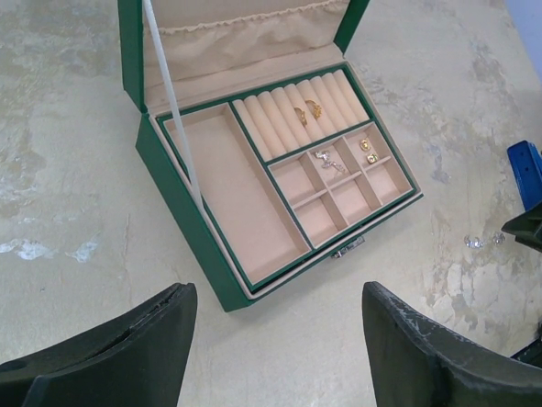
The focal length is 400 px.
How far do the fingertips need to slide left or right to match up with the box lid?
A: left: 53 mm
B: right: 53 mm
A
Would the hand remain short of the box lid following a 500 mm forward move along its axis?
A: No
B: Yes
A
